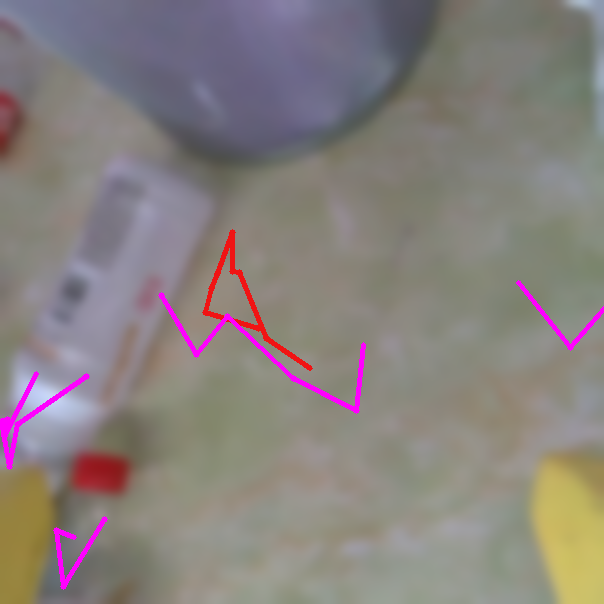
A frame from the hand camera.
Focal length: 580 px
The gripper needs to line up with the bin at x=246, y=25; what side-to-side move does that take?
Left by 15 mm.
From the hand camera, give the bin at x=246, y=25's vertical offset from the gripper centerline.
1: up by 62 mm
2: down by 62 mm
1: up by 62 mm
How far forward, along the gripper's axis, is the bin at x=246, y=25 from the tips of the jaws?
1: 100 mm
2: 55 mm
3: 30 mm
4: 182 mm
4: 182 mm
